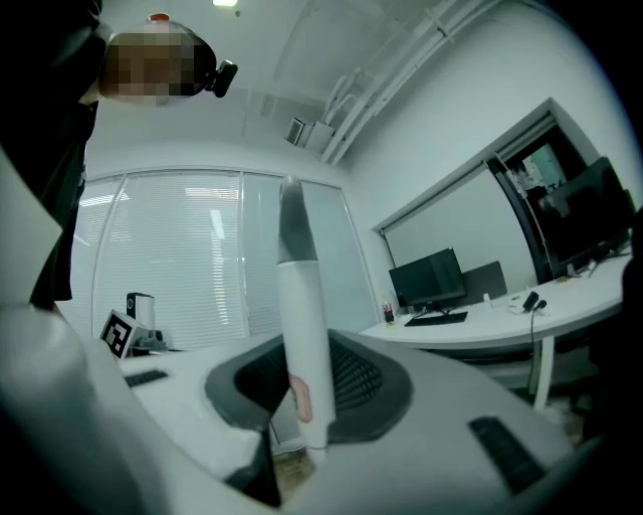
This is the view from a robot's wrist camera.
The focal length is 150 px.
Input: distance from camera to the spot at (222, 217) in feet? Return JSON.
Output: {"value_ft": 3}
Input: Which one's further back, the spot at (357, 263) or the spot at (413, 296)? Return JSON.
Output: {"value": "spot at (357, 263)"}
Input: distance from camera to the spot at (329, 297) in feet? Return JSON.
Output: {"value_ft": 4}
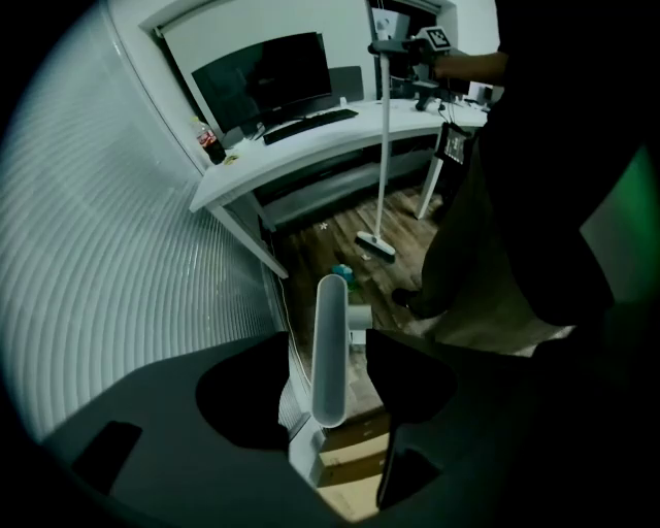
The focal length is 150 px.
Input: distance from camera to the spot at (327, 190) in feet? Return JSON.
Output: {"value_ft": 4}
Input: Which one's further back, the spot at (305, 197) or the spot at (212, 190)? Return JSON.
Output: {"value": "spot at (305, 197)"}
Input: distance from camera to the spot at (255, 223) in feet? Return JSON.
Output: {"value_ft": 4}
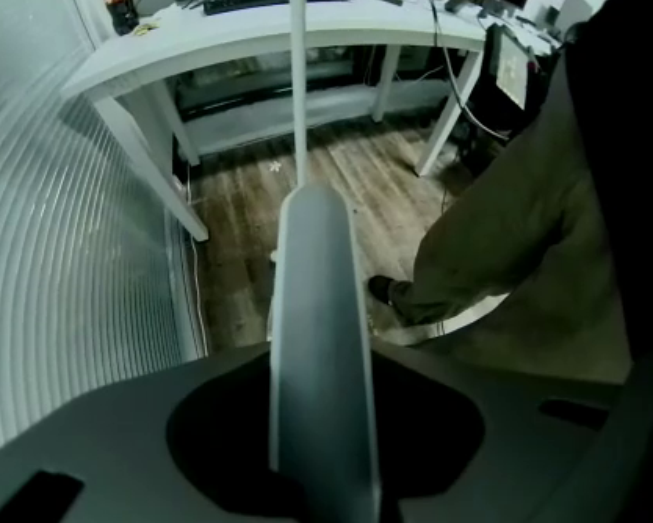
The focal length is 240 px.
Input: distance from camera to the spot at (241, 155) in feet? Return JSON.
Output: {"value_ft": 4}
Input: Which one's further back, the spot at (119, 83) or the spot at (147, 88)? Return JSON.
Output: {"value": "spot at (147, 88)"}
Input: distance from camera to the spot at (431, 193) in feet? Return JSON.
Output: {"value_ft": 4}
